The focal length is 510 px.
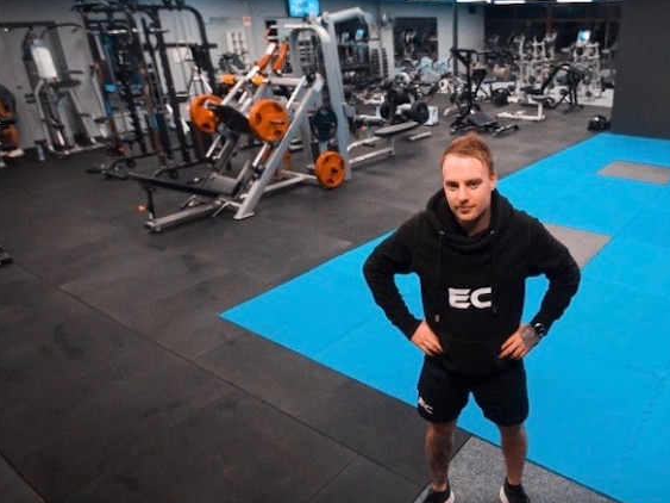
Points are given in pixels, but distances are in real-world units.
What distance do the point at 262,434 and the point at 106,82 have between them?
8.80 m

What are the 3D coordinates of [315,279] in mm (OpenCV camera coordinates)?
(-150, 229, 4174)

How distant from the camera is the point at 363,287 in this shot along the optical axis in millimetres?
3949

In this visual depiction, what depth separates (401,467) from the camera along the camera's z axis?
228 centimetres

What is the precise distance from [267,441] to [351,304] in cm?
142

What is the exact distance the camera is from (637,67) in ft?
26.6

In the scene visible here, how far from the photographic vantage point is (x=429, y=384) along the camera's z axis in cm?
175

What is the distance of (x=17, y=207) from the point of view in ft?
21.8

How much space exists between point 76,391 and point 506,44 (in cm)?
2233

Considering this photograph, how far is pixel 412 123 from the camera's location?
28.8 ft

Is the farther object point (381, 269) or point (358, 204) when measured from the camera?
point (358, 204)

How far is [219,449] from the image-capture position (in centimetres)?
250

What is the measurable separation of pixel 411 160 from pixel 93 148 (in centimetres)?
618

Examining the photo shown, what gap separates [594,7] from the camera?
1911 cm

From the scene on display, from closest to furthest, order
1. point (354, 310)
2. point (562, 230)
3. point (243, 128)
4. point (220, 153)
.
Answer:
point (354, 310)
point (562, 230)
point (243, 128)
point (220, 153)

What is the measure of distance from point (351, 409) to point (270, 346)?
2.76ft

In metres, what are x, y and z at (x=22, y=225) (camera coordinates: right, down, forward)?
(-3.59, -0.30, 5.98)

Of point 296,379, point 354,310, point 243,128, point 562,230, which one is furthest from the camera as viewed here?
point 243,128

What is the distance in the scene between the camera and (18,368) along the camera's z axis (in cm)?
330

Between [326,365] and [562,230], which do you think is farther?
[562,230]

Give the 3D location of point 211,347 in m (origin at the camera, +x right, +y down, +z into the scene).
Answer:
(-0.80, 0.63, 3.36)

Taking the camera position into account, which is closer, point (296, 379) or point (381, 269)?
point (381, 269)

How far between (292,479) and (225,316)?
65.0 inches
